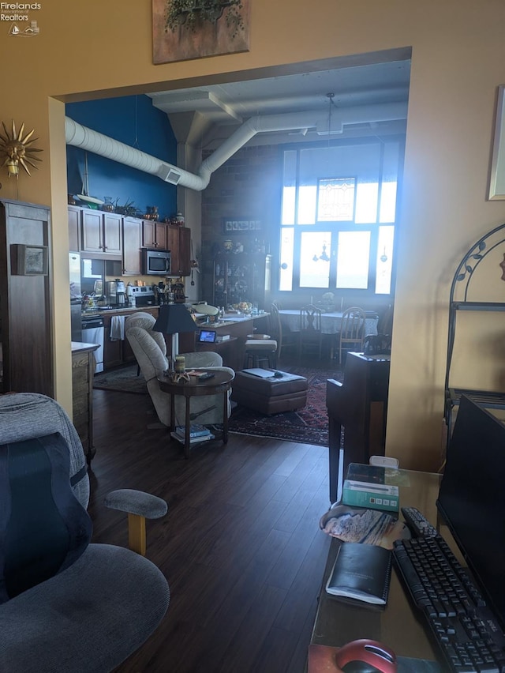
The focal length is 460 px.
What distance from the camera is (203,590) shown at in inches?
84.4

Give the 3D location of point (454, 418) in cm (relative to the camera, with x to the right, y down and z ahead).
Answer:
(98, 40, 226)

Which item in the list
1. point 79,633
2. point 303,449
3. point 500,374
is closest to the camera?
point 79,633

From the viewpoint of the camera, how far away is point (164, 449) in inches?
151

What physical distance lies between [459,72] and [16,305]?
2.91 m

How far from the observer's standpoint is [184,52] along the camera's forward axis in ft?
8.89

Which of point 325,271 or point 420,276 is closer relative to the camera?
point 420,276

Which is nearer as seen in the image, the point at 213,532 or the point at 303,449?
the point at 213,532

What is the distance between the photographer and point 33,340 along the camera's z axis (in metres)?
3.23

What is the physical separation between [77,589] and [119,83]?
2789 millimetres

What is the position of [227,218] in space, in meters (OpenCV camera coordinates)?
(-0.51, -2.42, 9.48)

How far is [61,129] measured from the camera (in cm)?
329

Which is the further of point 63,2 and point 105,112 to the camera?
point 105,112

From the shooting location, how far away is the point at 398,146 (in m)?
8.42

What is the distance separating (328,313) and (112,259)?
3.89 m

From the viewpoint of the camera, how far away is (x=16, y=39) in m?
3.14

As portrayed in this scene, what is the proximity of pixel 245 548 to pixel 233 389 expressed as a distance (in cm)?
257

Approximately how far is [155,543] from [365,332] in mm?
5681

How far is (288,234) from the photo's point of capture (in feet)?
30.8

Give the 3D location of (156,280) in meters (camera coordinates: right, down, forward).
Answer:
(-1.79, -1.05, 8.65)

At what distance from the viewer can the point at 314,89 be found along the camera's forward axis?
7.17m

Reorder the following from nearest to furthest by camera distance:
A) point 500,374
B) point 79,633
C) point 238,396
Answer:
point 79,633 < point 500,374 < point 238,396

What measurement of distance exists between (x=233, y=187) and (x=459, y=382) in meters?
7.94
